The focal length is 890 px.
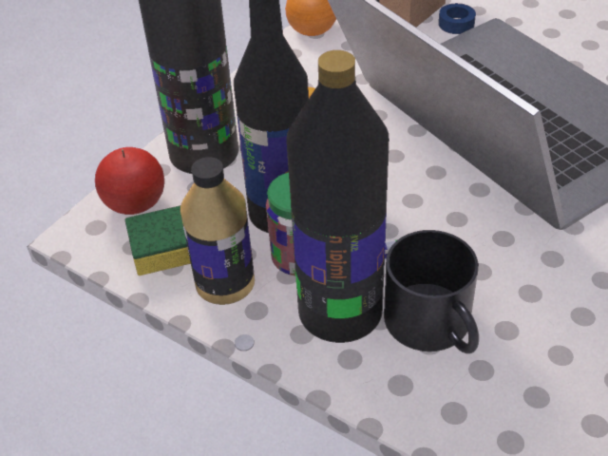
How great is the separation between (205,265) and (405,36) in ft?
1.042

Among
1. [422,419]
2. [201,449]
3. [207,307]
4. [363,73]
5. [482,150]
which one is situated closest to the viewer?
[422,419]

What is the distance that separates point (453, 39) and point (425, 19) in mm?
75

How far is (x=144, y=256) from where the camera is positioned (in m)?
0.946

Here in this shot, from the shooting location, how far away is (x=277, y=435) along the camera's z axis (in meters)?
1.591

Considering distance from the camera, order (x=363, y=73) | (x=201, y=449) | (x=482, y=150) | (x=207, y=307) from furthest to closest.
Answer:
(x=201, y=449) > (x=363, y=73) > (x=482, y=150) > (x=207, y=307)

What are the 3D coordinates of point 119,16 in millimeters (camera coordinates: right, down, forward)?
(-538, -615, 2580)

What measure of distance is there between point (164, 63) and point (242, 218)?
0.217 m

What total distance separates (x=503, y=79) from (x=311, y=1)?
284mm

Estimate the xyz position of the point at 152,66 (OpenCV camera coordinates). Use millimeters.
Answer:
(-170, -180, 993)

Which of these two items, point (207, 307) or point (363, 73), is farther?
point (363, 73)

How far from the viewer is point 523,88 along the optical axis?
3.780 ft

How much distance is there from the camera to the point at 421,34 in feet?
2.960

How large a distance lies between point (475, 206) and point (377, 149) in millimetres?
320

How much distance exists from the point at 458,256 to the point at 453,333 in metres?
0.078

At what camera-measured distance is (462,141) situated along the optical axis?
103.7 cm

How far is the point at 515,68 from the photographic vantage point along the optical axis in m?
1.183

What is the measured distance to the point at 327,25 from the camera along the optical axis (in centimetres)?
124.5

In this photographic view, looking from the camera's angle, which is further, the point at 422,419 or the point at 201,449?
the point at 201,449

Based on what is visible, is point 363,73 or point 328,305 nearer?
point 328,305

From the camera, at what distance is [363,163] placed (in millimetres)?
729

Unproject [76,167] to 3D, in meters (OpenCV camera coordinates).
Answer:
(-0.545, -0.144, 2.122)

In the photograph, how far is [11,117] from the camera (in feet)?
7.440
